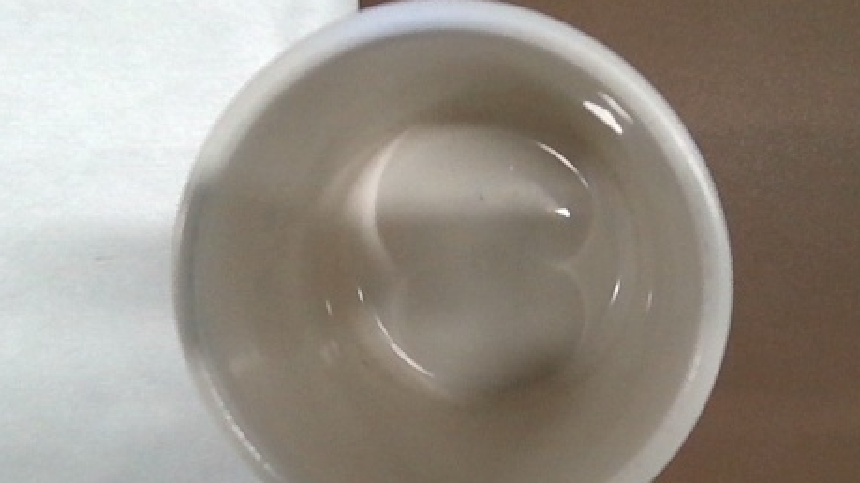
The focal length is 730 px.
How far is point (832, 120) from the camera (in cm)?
23.8
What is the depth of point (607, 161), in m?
0.173
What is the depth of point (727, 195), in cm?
24.4
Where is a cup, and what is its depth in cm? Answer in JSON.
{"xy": [454, 253], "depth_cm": 19.9}
